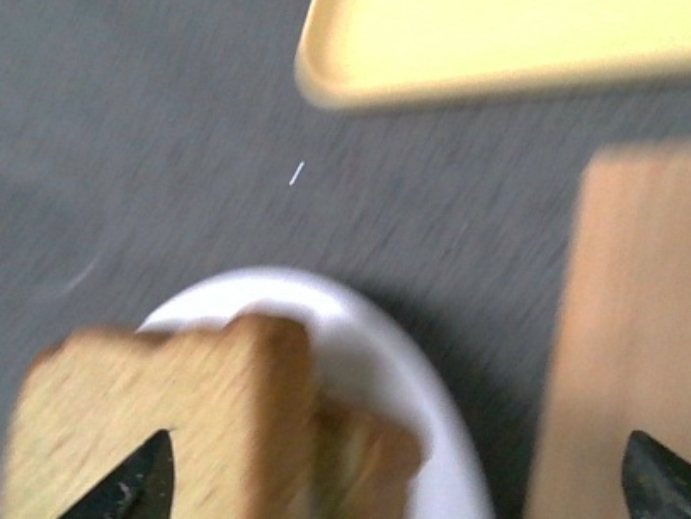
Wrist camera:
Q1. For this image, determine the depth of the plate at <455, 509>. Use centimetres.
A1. About 17.1 centimetres

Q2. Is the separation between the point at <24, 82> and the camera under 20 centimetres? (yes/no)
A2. No

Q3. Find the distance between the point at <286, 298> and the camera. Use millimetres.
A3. About 228 millimetres

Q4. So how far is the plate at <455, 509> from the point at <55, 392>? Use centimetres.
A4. About 13.6 centimetres

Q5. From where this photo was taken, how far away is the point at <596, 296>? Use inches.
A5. About 6.8 inches

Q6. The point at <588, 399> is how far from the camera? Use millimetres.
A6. About 167 millimetres

